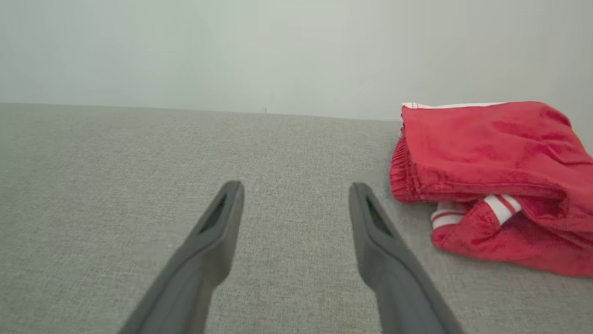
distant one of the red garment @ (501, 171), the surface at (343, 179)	surface at (343, 179)
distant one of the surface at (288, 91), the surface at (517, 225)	surface at (288, 91)
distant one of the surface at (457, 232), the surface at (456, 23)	surface at (456, 23)
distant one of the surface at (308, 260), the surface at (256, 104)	surface at (256, 104)
